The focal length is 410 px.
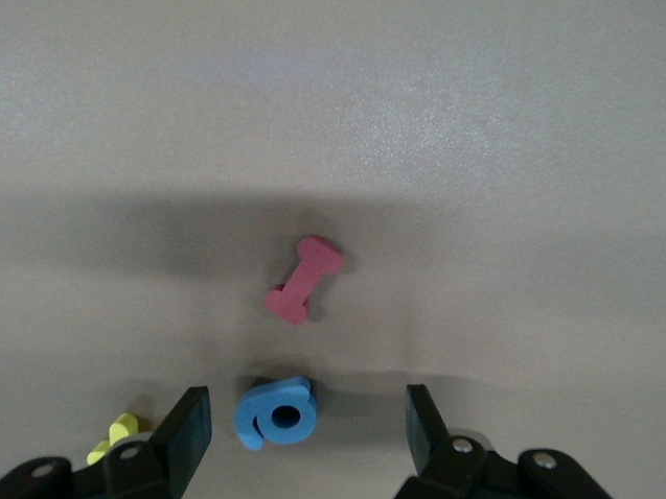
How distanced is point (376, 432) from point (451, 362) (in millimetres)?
42

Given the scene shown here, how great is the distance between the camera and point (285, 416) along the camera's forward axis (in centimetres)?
16.0

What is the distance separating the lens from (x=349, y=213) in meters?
0.147

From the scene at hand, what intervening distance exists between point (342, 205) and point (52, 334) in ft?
0.412

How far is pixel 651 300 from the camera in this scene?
0.149m

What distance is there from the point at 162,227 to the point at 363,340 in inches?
3.42

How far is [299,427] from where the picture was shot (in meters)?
0.155

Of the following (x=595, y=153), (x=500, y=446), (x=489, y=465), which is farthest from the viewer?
(x=500, y=446)

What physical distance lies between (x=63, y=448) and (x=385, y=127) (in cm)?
18.4

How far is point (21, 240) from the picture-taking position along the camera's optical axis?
0.153 metres

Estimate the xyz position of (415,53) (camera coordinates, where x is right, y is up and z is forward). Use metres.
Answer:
(0.028, 0.067, 0.137)

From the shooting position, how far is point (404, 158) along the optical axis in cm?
14.3

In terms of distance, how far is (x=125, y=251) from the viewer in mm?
152

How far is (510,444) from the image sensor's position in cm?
16.1

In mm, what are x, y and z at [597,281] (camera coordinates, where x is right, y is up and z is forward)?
(98, -12, 148)

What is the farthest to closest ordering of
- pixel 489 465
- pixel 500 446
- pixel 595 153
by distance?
pixel 500 446 → pixel 595 153 → pixel 489 465

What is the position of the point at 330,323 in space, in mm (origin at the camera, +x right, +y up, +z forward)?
(-1, -28, 155)

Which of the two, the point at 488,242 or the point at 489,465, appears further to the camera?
the point at 488,242

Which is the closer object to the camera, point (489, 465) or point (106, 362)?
point (489, 465)

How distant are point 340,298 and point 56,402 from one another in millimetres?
125

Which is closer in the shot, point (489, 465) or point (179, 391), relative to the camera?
point (489, 465)

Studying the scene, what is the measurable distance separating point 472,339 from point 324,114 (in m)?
0.100

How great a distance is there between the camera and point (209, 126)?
14.4 cm
